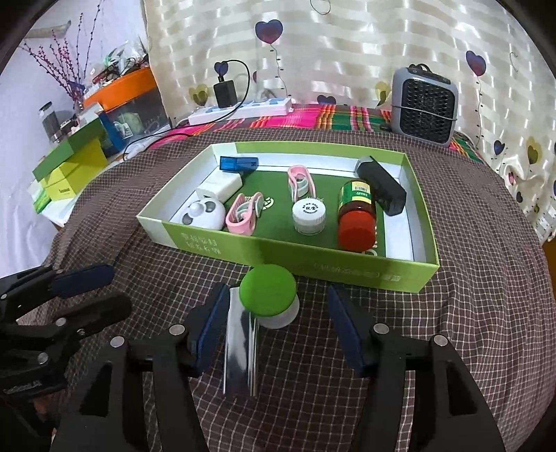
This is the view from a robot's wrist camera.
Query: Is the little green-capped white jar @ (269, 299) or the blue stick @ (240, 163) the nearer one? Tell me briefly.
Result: Should be the little green-capped white jar.
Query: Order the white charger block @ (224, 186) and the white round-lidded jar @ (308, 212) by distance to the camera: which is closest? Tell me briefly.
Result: The white round-lidded jar is closer to the camera.
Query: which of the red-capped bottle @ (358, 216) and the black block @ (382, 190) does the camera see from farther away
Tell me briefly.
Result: The black block, by depth.
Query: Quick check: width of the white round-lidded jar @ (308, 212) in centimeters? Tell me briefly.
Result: 2.7cm wide.
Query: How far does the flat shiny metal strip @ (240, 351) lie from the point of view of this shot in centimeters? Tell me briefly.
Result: Close to 11.2cm.
